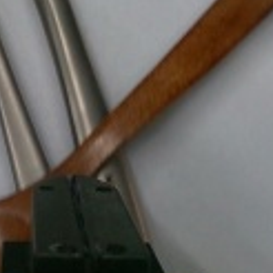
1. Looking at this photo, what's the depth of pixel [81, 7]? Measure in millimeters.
I'd say 161 millimeters.
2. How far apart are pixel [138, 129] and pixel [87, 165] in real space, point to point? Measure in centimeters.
Just about 1.8 centimeters.
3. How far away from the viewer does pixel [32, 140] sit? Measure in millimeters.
That's 137 millimeters.
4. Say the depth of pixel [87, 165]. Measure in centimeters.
Estimated at 13.1 centimeters.
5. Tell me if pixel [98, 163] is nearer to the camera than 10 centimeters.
Nope
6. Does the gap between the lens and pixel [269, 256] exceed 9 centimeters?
Yep
